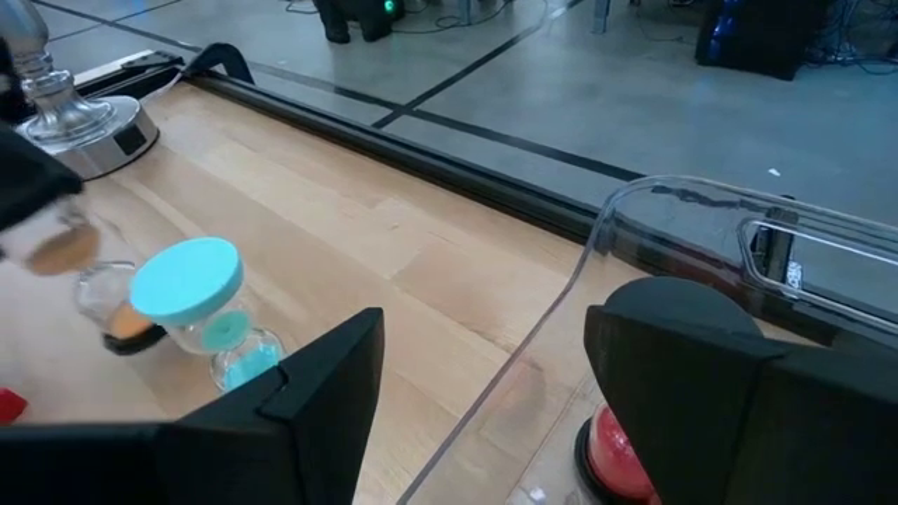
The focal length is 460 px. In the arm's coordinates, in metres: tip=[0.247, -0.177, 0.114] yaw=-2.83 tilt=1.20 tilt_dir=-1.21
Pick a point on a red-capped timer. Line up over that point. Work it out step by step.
Red-capped timer: pixel (615, 452)
Spot straight below the gripper: below the picture
Offset right in the picture ≈ 0.043 m
Offset up in the picture ≈ 0.010 m
Picture right, in the arm's axes = (cos(yaw), sin(yaw)) = (cos(-2.83), sin(-2.83)) = (-0.952, -0.307)
Picture up, in the arm's axes = (-sin(yaw), cos(yaw)) = (0.307, -0.952)
Move = offset right × picture right + offset up × picture up = 0.043 × (-0.952, -0.307) + 0.010 × (0.307, -0.952) = (-0.038, -0.023) m
New position = tip + move = (0.247, -0.177) + (-0.038, -0.023) = (0.209, -0.200) m
Length of the move = √((-0.038)² + (-0.023)²) = 0.044 m
Lined up before moving (within 0.02 m)? 0.044 ≥ 0.02, so no
